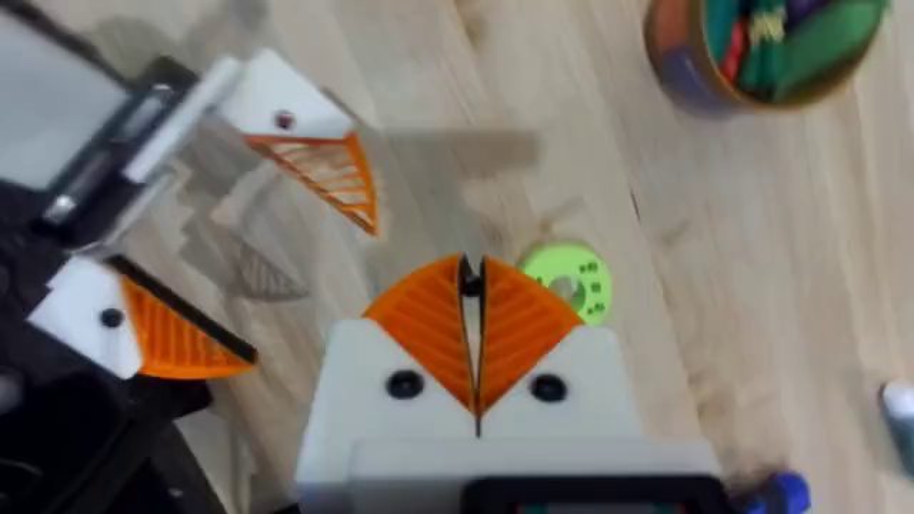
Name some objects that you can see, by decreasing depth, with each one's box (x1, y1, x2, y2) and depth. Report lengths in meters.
1. lime green disc: [518, 243, 613, 326]; 0.456 m
2. round container: [644, 0, 868, 116]; 0.389 m
3. green marker: [737, 0, 787, 97]; 0.381 m
4. green marker: [773, 0, 887, 100]; 0.366 m

